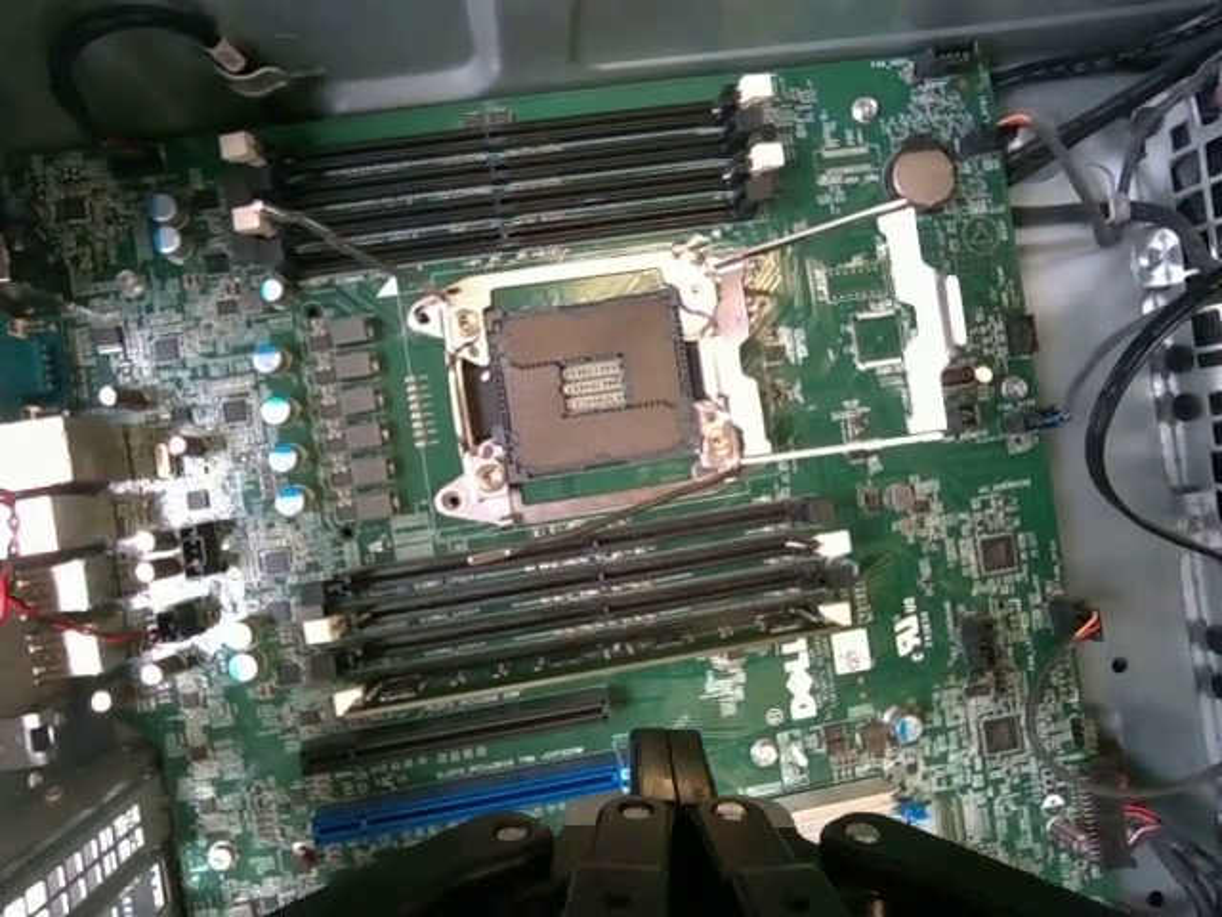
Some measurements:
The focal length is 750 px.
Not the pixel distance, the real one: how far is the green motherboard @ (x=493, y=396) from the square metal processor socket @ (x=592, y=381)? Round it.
The Euclidean distance from the green motherboard @ (x=493, y=396) to the square metal processor socket @ (x=592, y=381) measures 3 centimeters.
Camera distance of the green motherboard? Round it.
The green motherboard has a depth from the camera of 23 centimeters.
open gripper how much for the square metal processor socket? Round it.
The estimated width of the square metal processor socket is 6 centimeters.
